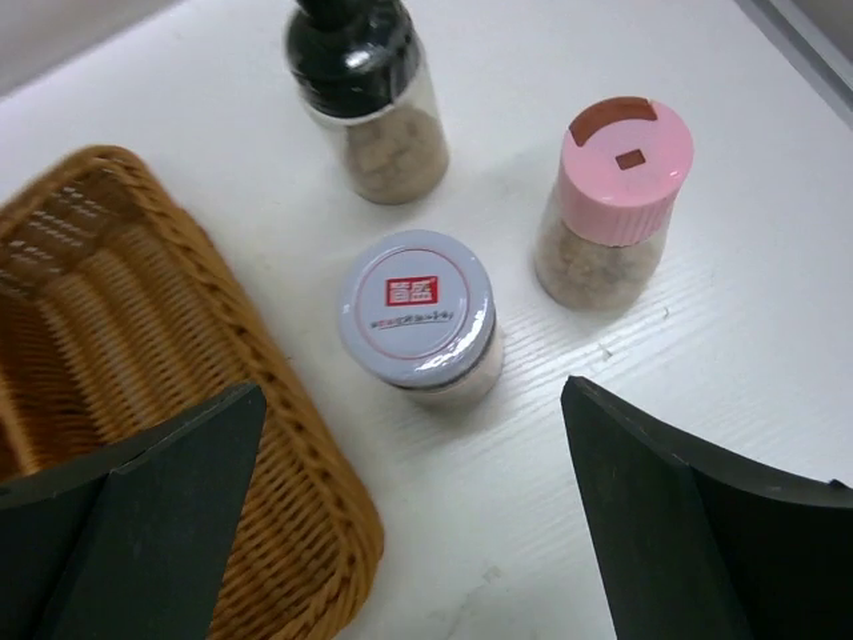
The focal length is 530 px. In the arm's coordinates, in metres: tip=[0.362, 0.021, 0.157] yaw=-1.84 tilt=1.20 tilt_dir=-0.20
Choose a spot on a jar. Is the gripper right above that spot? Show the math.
Jar: pixel (627, 159)
Spot straight below the gripper: (473, 440)
Gap right in the picture ≈ 0.074 m
Gap up in the picture ≈ 0.088 m
Picture right, in the arm's axes = (cos(yaw), sin(yaw)) = (cos(-1.84), sin(-1.84)) = (-0.266, -0.964)
Picture up, in the arm's axes = (-sin(yaw), cos(yaw)) = (0.964, -0.266)
Move = gap right × picture right + gap up × picture up = 0.074 × (-0.266, -0.964) + 0.088 × (0.964, -0.266) = (0.065, -0.095) m
Goal = tip + move = (0.362, 0.021) + (0.065, -0.095) = (0.427, -0.074) m
Length of the move = √(0.065² + (-0.095)²) = 0.115 m
Lined up (within 0.02 m)? 0.115 ≥ 0.02, so no
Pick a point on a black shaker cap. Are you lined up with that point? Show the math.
Black shaker cap: pixel (353, 50)
Spot straight below the gripper: (473, 440)
Gap right in the picture ≈ -0.029 m
Gap up in the picture ≈ 0.152 m
Picture right, in the arm's axes = (cos(yaw), sin(yaw)) = (cos(-1.84), sin(-1.84)) = (-0.266, -0.964)
Picture up, in the arm's axes = (-sin(yaw), cos(yaw)) = (0.964, -0.266)
Move = gap right × picture right + gap up × picture up = -0.029 × (-0.266, -0.964) + 0.152 × (0.964, -0.266) = (0.154, -0.012) m
Goal = tip + move = (0.362, 0.021) + (0.154, -0.012) = (0.516, 0.009) m
Length of the move = √(0.154² + (-0.012)²) = 0.154 m
Lined up (within 0.02 m)? 0.154 ≥ 0.02, so no
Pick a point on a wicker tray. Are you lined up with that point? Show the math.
Wicker tray: pixel (128, 323)
Spot straight below the gripper: (473, 440)
Gap right in the picture ≈ -0.209 m
Gap up in the picture ≈ 0.076 m
Picture right, in the arm's axes = (cos(yaw), sin(yaw)) = (cos(-1.84), sin(-1.84)) = (-0.266, -0.964)
Picture up, in the arm's axes = (-sin(yaw), cos(yaw)) = (0.964, -0.266)
Move = gap right × picture right + gap up × picture up = -0.209 × (-0.266, -0.964) + 0.076 × (0.964, -0.266) = (0.129, 0.181) m
Goal = tip + move = (0.362, 0.021) + (0.129, 0.181) = (0.491, 0.202) m
Length of the move = √(0.129² + 0.181²) = 0.222 m
Lined up (within 0.02 m)? 0.222 ≥ 0.02, so no
